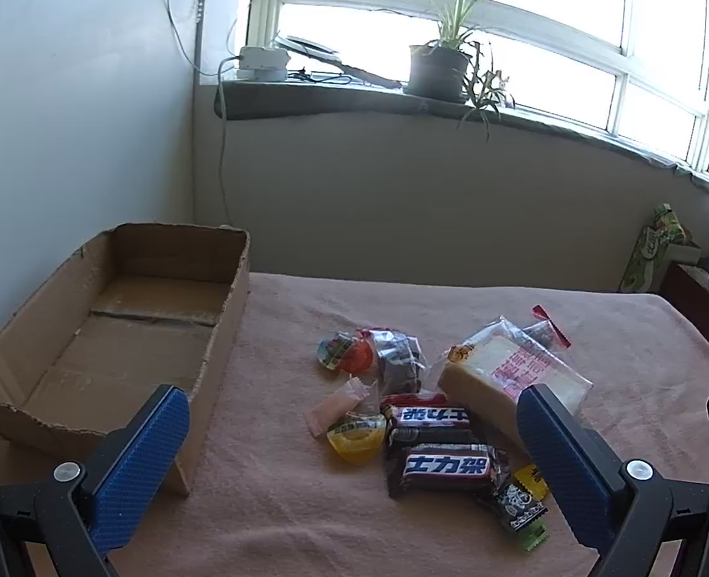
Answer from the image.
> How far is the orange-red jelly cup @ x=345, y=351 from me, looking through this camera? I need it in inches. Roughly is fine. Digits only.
12
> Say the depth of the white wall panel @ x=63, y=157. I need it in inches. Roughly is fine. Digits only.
13
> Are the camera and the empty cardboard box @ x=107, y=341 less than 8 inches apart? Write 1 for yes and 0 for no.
0
